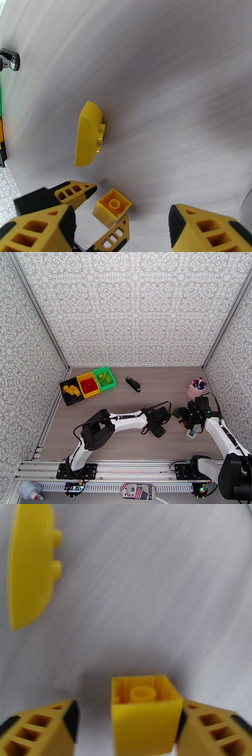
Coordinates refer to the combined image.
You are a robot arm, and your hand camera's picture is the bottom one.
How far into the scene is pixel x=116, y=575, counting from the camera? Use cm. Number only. 9.0
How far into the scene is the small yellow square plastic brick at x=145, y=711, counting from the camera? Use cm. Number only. 6.4
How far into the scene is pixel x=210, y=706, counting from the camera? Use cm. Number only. 7.5
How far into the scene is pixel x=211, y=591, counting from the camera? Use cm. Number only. 9.7
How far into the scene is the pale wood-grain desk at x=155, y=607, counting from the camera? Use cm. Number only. 9.4
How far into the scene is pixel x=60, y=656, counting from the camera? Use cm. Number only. 9.2
